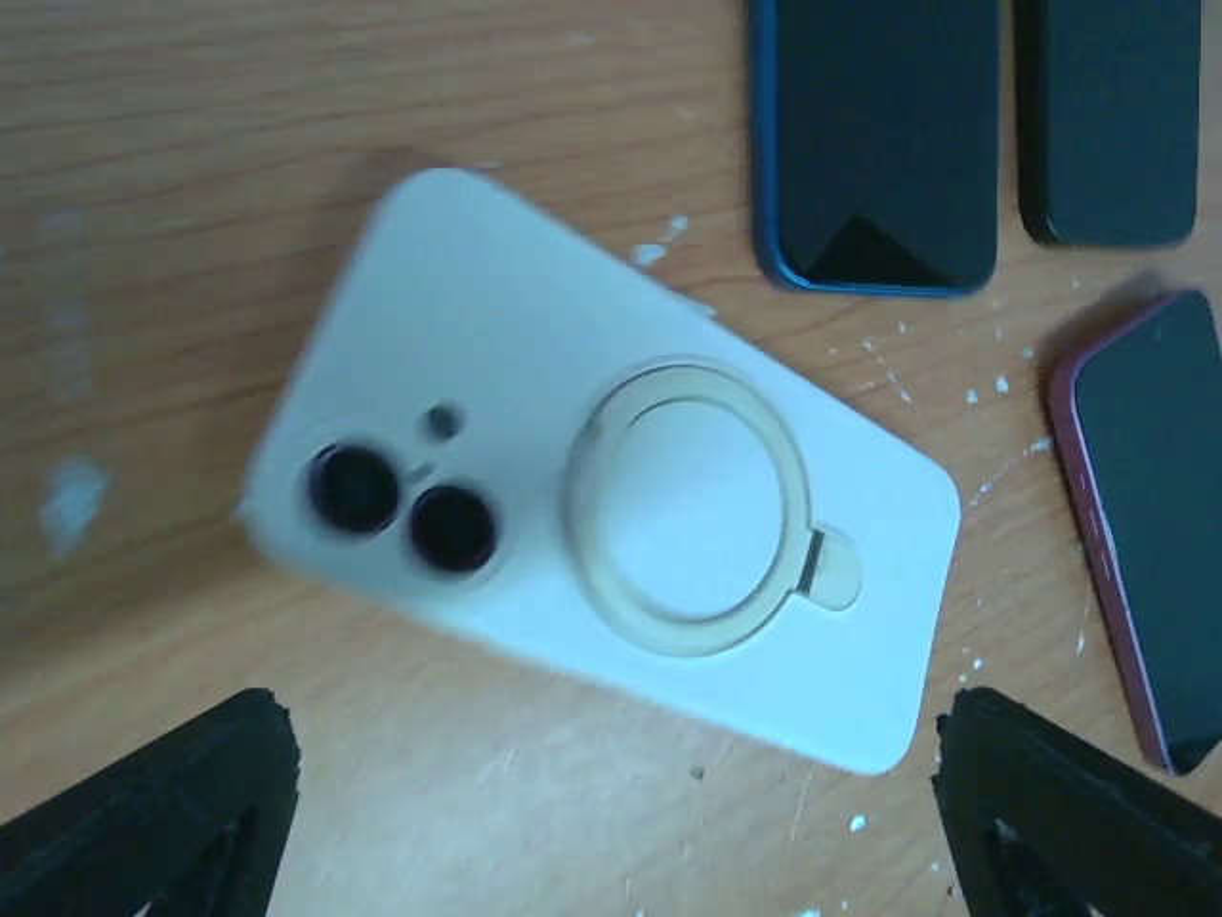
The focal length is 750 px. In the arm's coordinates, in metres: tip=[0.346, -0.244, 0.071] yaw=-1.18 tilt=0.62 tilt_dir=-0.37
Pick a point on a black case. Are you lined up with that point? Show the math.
Black case: at (1104, 67)
Going straight down, the gripper lands at: (511, 657)
Error right in the picture ≈ 0.175 m
Error up in the picture ≈ 0.145 m
Picture right, in the arm's axes = (cos(yaw), sin(yaw)) = (cos(-1.18), sin(-1.18)) = (0.381, -0.925)
Picture up, in the arm's axes = (-sin(yaw), cos(yaw)) = (0.925, 0.381)
Move = error right × picture right + error up × picture up = 0.175 × (0.381, -0.925) + 0.145 × (0.925, 0.381) = (0.201, -0.107) m
Target = tip + move = (0.346, -0.244) + (0.201, -0.107) = (0.547, -0.351) m
Distance to move = √(0.201² + (-0.107)²) = 0.228 m
Lined up (within 0.02 m)? 0.228 ≥ 0.02, so no
